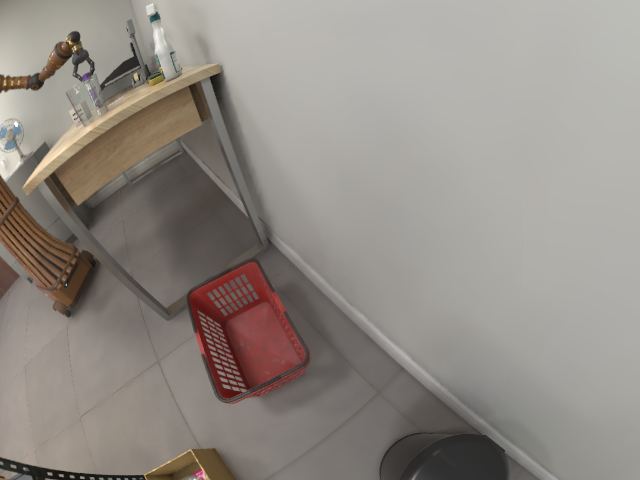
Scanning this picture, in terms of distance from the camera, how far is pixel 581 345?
0.21 meters

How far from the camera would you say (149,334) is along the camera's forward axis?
966mm

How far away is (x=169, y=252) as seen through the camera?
50.90 inches

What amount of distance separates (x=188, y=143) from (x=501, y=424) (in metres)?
2.54

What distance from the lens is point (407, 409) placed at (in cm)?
69.3

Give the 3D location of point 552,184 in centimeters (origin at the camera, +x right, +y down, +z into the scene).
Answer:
(23.3, -5.6, 18.2)

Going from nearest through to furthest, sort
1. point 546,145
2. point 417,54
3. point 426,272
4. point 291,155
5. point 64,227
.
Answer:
point 546,145 < point 417,54 < point 426,272 < point 291,155 < point 64,227

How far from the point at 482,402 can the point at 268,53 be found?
0.98 metres

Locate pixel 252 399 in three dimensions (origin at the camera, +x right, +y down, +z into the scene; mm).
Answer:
(-237, 561, 772)

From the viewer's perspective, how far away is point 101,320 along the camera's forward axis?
1.03 meters

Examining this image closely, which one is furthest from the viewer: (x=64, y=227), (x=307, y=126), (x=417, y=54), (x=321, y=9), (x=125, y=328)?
(x=64, y=227)

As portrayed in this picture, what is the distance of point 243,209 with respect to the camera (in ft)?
4.50

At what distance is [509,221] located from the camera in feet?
0.82

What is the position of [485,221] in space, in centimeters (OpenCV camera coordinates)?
(20.9, -2.3, 28.2)

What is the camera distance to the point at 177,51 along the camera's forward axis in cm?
83.1

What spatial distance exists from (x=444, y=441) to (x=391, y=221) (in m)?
0.45

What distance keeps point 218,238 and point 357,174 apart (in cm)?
106.3

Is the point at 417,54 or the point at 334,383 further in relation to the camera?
the point at 334,383

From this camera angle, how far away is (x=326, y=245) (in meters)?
0.75

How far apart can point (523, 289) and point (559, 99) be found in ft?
0.81

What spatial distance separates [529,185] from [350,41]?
0.28m

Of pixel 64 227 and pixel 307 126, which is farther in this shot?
pixel 64 227

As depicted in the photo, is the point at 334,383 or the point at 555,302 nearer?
the point at 555,302
